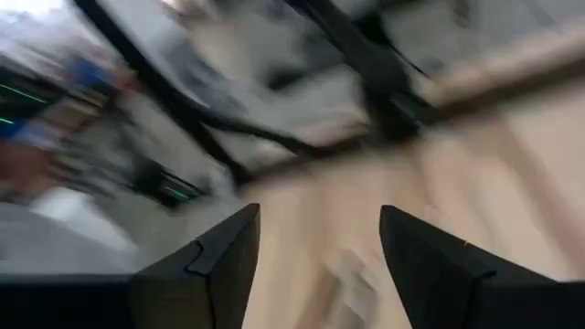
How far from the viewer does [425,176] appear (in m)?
0.487

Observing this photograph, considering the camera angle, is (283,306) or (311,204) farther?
(311,204)

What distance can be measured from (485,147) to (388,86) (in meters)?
0.183

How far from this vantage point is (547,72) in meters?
0.491

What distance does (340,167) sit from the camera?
0.606 meters

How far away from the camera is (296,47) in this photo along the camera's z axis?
1.006 meters

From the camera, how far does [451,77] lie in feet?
2.026

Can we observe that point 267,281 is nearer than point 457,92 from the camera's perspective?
Yes

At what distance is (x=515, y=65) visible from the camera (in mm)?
549

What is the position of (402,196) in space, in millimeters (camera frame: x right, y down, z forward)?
(180, 49, 483)

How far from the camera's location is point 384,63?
1.632ft

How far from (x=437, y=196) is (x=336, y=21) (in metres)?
0.342

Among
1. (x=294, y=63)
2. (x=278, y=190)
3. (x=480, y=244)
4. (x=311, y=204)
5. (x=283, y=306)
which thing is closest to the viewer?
(x=480, y=244)

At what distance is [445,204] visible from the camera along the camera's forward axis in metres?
0.435

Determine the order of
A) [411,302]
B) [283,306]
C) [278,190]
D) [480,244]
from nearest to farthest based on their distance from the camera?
[411,302]
[480,244]
[283,306]
[278,190]

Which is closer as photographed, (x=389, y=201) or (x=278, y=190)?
(x=389, y=201)

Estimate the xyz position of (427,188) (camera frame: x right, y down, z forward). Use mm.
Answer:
(214, 37, 469)

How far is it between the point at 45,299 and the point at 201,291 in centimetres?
2.6

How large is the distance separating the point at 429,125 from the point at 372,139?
0.106 m

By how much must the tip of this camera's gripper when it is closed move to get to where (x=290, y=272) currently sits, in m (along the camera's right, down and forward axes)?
(-0.014, 0.158, 0.378)

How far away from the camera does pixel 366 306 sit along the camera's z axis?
1.275 feet

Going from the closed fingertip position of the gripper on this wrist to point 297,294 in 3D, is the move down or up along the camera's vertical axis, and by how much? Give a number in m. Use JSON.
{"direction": "down", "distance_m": 0.179}

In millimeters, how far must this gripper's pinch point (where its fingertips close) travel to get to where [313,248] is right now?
407

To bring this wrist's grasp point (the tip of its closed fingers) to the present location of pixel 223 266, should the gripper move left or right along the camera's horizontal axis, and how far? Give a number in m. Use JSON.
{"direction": "left", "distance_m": 0.026}

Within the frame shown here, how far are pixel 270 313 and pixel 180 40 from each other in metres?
3.042

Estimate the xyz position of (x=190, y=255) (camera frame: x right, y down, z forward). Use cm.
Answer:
(-2.3, 2.1, 6.8)

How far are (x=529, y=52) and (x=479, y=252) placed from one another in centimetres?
67.5
